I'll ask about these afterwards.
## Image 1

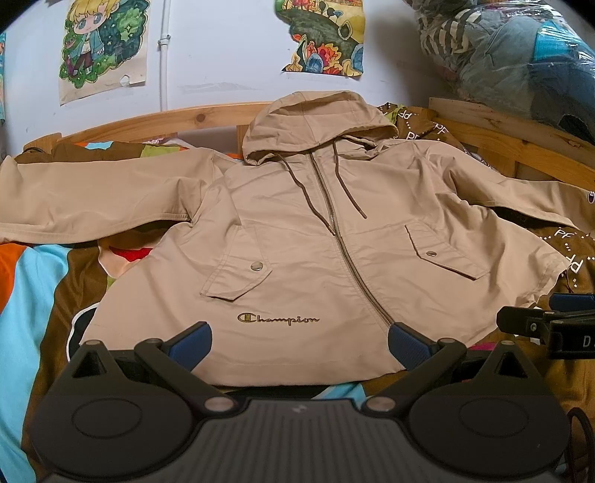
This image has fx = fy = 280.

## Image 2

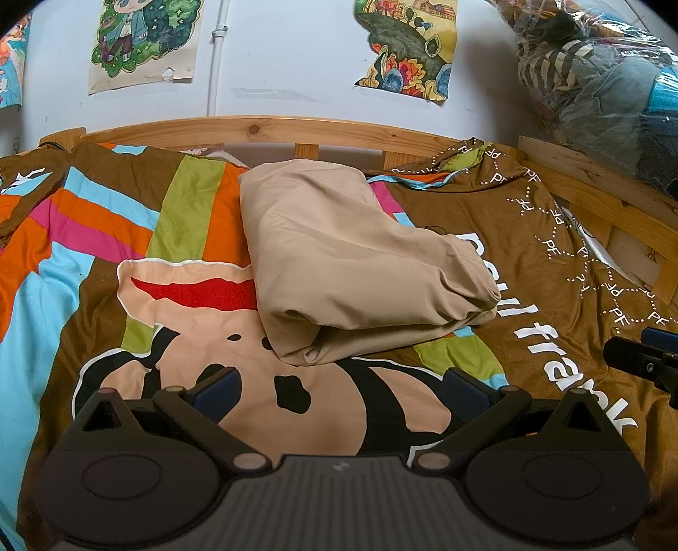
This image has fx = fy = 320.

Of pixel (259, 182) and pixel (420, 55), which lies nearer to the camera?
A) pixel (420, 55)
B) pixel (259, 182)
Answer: B
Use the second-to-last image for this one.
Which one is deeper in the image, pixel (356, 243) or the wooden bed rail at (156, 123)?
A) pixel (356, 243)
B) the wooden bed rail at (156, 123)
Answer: B
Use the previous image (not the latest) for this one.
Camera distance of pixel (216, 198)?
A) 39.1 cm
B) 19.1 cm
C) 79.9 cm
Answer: A
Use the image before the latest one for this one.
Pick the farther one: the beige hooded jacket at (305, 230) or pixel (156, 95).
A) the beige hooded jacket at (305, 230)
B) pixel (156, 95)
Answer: B
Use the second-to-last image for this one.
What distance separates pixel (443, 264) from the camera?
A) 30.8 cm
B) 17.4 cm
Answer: A
